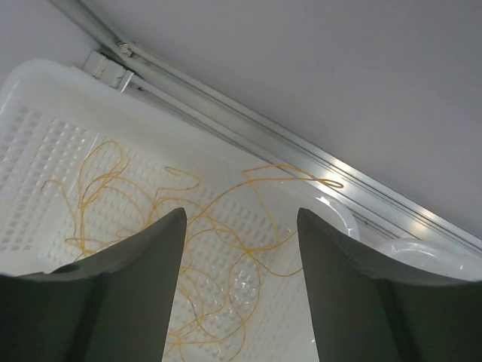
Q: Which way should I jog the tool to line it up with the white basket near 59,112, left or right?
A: left
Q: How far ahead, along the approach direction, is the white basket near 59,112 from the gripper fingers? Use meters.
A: 0.181
